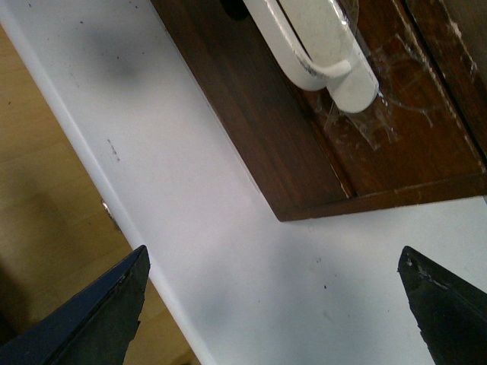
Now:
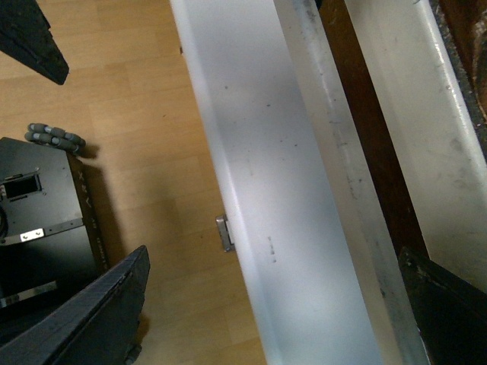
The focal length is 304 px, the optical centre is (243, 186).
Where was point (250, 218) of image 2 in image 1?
[85, 124]
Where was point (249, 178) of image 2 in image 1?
[75, 88]
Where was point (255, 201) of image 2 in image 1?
[87, 109]
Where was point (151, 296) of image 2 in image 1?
[45, 300]
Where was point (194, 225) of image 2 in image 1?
[78, 214]
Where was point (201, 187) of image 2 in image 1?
[76, 173]
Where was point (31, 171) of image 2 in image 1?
out of view
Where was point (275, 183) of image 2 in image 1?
[103, 91]
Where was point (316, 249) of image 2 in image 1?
[155, 142]
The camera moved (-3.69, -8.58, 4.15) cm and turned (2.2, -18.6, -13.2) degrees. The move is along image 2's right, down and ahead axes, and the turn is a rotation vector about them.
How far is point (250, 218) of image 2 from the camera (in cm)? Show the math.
Match in image 1: (85, 124)
Lens distortion: small
Without the rotation = (85, 124) rotated by (-2.2, 18.6, 13.2) degrees = (210, 121)
Parallax in y = 121 - 218 = -97 px
Pixels from centre = 121 - 186 = -65 px
Depth = (focal length * move down - pixels from centre * move ahead) / parallax = (304 * (-8.58) - (-65) * 4.15) / (-97) = (-2608.32 - (-269.75)) / (-97) = -2338.57 / (-97) = 24.1 cm
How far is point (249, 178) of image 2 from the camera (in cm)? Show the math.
Match in image 1: (75, 88)
Lens distortion: small
Without the rotation = (75, 88) rotated by (-2.2, 18.6, 13.2) degrees = (210, 89)
Parallax in y = 89 - 178 = -89 px
Pixels from centre = 89 - 186 = -97 px
Depth = (focal length * move down - pixels from centre * move ahead) / parallax = (304 * (-8.58) - (-97) * 4.15) / (-89) = (-2608.32 - (-402.55)) / (-89) = -2205.77 / (-89) = 24.8 cm
